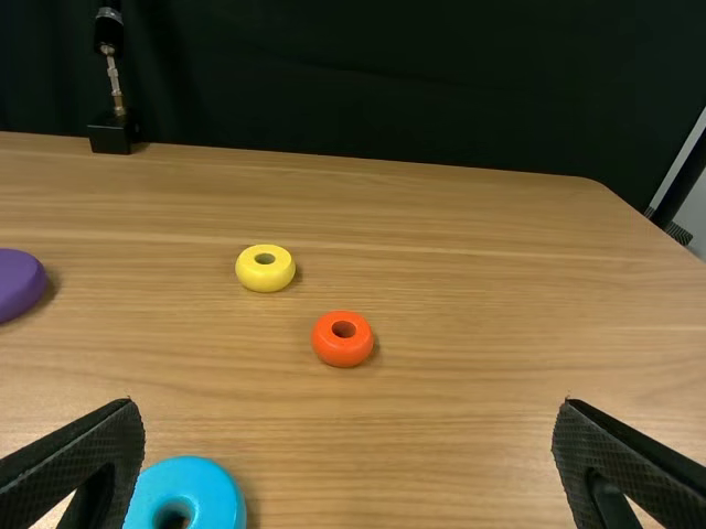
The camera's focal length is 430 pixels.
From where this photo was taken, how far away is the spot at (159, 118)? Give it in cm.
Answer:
Approximately 68 cm.
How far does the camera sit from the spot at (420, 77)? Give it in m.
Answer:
Its depth is about 0.66 m.
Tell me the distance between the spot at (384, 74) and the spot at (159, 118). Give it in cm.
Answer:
Around 36 cm.
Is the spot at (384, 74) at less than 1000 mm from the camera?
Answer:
Yes.
